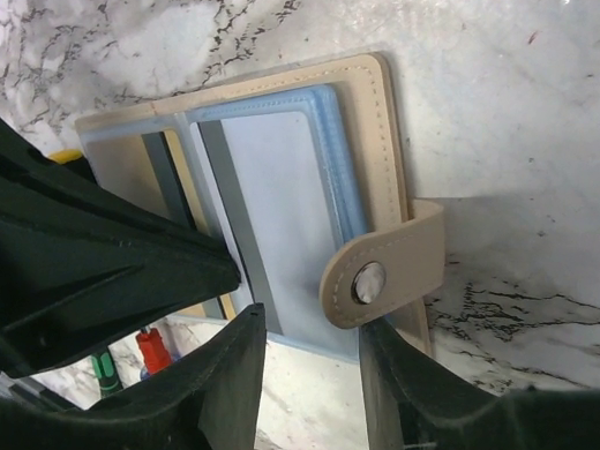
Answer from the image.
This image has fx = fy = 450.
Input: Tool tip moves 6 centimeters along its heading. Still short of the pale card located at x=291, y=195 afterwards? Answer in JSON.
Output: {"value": false}
